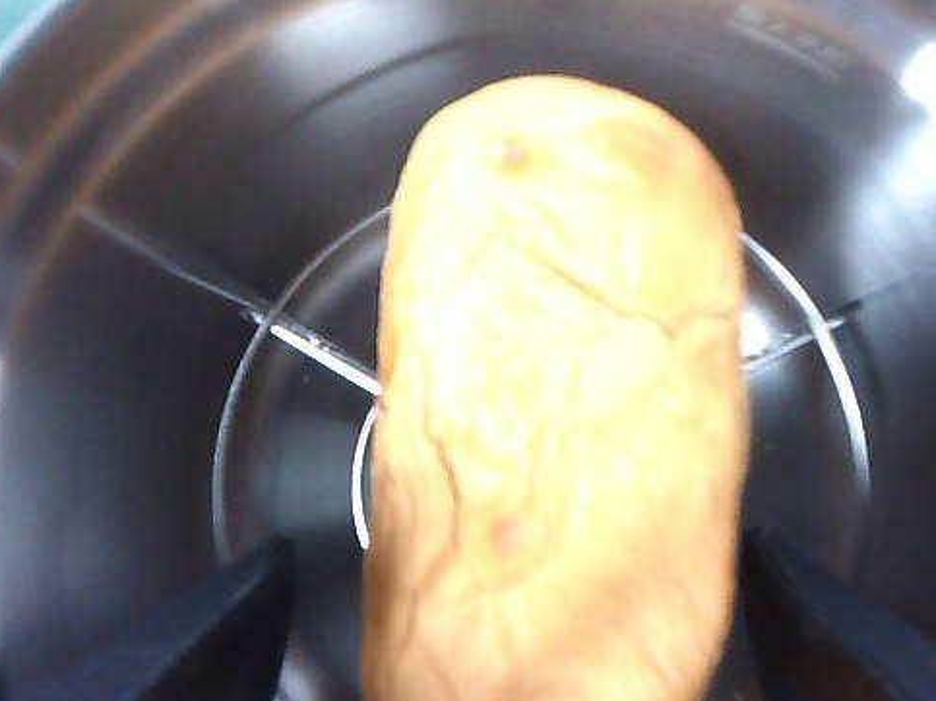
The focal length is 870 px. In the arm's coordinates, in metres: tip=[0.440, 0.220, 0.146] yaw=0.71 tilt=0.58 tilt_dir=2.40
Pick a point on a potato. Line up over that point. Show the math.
Potato: at (551, 425)
Where the gripper would land: (524, 563)
Error right in the image ≈ 0.004 m
Error up in the image ≈ 0.016 m
Image right, in the arm's axes = (cos(yaw), sin(yaw)) = (cos(0.71), sin(0.71)) = (0.758, 0.652)
Image up, in the arm's axes = (-sin(yaw), cos(yaw)) = (-0.652, 0.758)
Move = error right · image right + error up · image up = 0.004 · (0.758, 0.652) + 0.016 · (-0.652, 0.758) = (-0.007, 0.015) m
Goal = tip + move = (0.440, 0.220) + (-0.007, 0.015) = (0.433, 0.235) m
Distance to move = √((-0.007)² + 0.015²) = 0.017 m
Lined up to begin with (within 0.02 m)? 0.017 < 0.02, so yes
